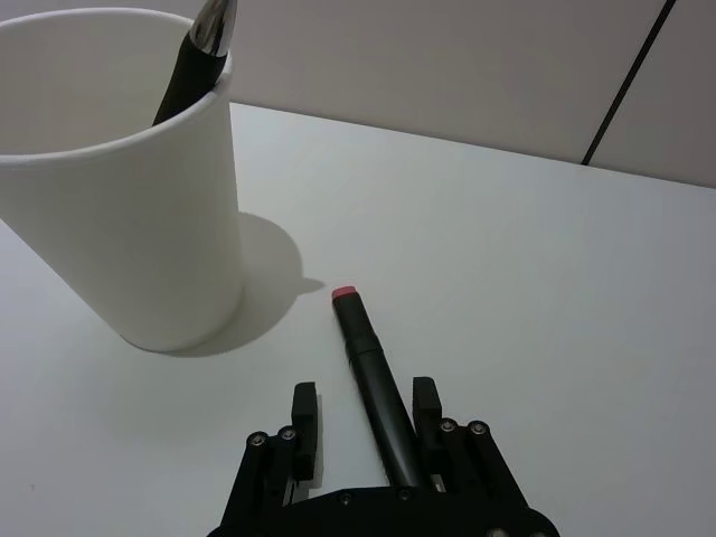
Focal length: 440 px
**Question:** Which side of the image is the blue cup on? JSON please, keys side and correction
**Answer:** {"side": "left", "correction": "the cup is white, not blue"}

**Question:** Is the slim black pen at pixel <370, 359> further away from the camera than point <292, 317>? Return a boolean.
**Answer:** False

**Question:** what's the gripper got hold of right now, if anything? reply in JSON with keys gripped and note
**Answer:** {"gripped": null, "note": "jaws are open with a black pen-like object lying between them; can't tell if it touches the right jaw"}

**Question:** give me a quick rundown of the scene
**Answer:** A black two-finger gripper is at the bottom of the view, open around a black pen-like object with a reddish end that lies on a white surface. A white cup stands at the left with a black and silver pen-like item sticking out of it. Behind is a plain pale backdrop with a thin dark line at the upper right.

